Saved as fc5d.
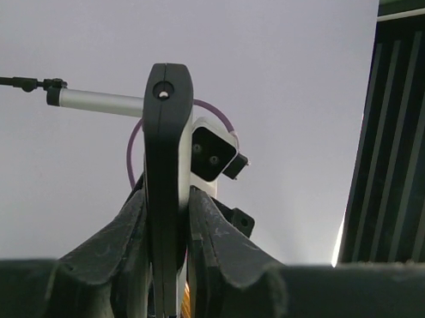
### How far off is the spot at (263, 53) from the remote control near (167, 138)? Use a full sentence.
Going straight from the remote control near (167, 138) to the spot at (263, 53) covers 83.7 centimetres.

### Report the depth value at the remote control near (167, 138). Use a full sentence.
The remote control near (167, 138) lies at roughly 9.5 centimetres from the camera.

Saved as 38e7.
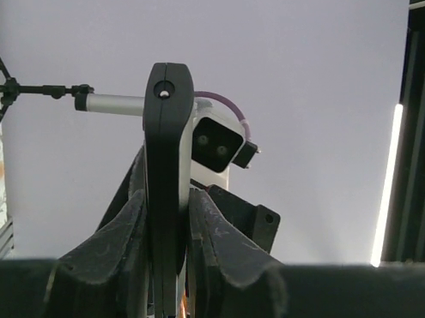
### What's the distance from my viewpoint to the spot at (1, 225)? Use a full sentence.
In camera coordinates, the spot at (1, 225) has a depth of 75.0 centimetres.

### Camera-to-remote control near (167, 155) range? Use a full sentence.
Relative to the camera, the remote control near (167, 155) sits at a depth of 9.6 centimetres.

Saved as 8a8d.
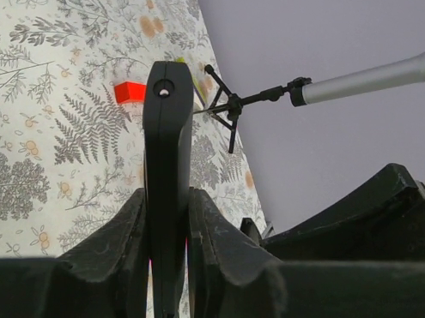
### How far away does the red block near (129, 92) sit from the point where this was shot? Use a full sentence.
The camera sees the red block near (129, 92) at a depth of 49.7 centimetres.

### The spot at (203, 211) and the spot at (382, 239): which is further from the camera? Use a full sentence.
Of the two, the spot at (203, 211) and the spot at (382, 239), the farther is the spot at (382, 239).

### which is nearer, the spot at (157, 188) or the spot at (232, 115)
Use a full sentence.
Measured from the camera, the closer of the spot at (157, 188) and the spot at (232, 115) is the spot at (157, 188).

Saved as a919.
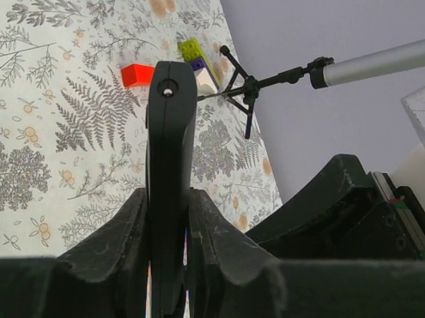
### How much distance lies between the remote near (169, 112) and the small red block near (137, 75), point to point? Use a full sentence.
The estimated distance from the small red block near (137, 75) to the remote near (169, 112) is 39.2 centimetres.

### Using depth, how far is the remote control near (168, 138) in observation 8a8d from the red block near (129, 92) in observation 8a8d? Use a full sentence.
The 3D distance between the remote control near (168, 138) in observation 8a8d and the red block near (129, 92) in observation 8a8d comes to 42.1 centimetres.

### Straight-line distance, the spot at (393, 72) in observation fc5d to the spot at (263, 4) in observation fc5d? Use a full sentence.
The direct distance between the spot at (393, 72) in observation fc5d and the spot at (263, 4) in observation fc5d works out to 203.2 centimetres.

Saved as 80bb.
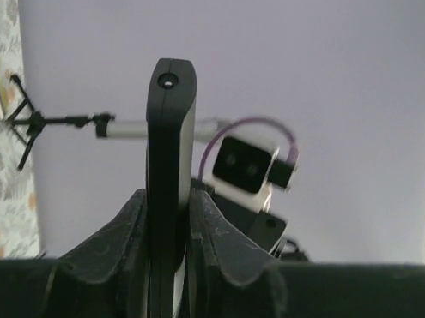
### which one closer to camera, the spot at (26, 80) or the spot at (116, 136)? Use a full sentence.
Between the spot at (26, 80) and the spot at (116, 136), the lens is nearest to the spot at (116, 136).

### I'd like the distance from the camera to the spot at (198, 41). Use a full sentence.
The distance from the camera to the spot at (198, 41) is 81.8 centimetres.

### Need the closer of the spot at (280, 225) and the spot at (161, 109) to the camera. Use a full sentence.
Depth-wise, of the spot at (280, 225) and the spot at (161, 109), the nearer is the spot at (161, 109).

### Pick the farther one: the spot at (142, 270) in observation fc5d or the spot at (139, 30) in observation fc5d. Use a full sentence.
Seen from the camera, of the spot at (142, 270) in observation fc5d and the spot at (139, 30) in observation fc5d the further one is the spot at (139, 30) in observation fc5d.

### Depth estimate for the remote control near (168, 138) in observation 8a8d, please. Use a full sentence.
Along the camera's viewing axis, the remote control near (168, 138) in observation 8a8d is 9.9 centimetres out.

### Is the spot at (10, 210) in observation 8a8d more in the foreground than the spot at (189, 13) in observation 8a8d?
Yes.

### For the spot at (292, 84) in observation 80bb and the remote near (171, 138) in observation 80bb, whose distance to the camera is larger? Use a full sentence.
Ranking the spot at (292, 84) in observation 80bb and the remote near (171, 138) in observation 80bb by depth, the farther comes out as the spot at (292, 84) in observation 80bb.

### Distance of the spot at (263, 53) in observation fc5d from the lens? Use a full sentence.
The spot at (263, 53) in observation fc5d has a depth from the camera of 88.5 centimetres.

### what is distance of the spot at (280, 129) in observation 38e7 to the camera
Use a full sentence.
The estimated depth of the spot at (280, 129) in observation 38e7 from the camera is 91.2 centimetres.

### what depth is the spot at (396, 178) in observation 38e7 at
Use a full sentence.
The spot at (396, 178) in observation 38e7 lies at roughly 266.7 centimetres from the camera.

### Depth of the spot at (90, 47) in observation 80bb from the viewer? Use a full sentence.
By my estimate, the spot at (90, 47) in observation 80bb is 79.1 centimetres from the camera.

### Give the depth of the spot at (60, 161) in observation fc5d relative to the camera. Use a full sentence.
By my estimate, the spot at (60, 161) in observation fc5d is 80.9 centimetres from the camera.

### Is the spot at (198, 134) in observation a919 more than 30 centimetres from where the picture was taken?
Yes.

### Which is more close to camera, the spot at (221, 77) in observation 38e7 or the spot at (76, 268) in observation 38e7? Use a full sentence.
Measured from the camera, the closer of the spot at (221, 77) in observation 38e7 and the spot at (76, 268) in observation 38e7 is the spot at (76, 268) in observation 38e7.

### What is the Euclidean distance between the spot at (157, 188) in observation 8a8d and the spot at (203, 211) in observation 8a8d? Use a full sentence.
The spot at (157, 188) in observation 8a8d and the spot at (203, 211) in observation 8a8d are 1.6 centimetres apart.

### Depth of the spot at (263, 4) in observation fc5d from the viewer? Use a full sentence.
From the lens, the spot at (263, 4) in observation fc5d is about 85.8 centimetres away.

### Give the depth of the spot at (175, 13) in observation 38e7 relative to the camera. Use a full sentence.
From where the picture was taken, the spot at (175, 13) in observation 38e7 is about 80.6 centimetres away.

